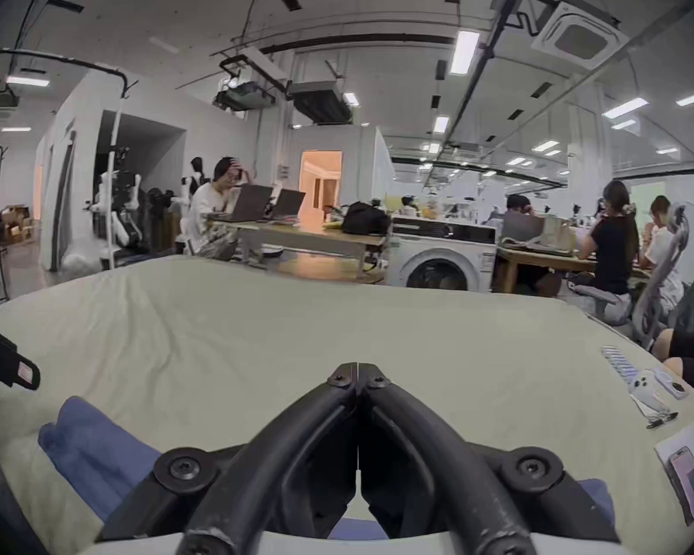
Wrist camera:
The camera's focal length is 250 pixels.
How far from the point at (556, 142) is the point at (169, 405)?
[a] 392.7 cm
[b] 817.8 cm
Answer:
b
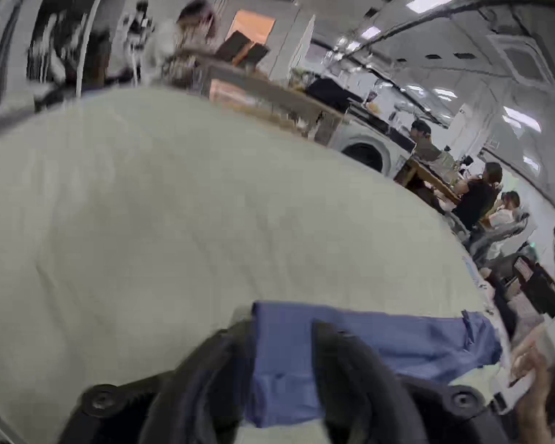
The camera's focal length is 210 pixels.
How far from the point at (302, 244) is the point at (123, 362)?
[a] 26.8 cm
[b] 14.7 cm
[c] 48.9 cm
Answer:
a
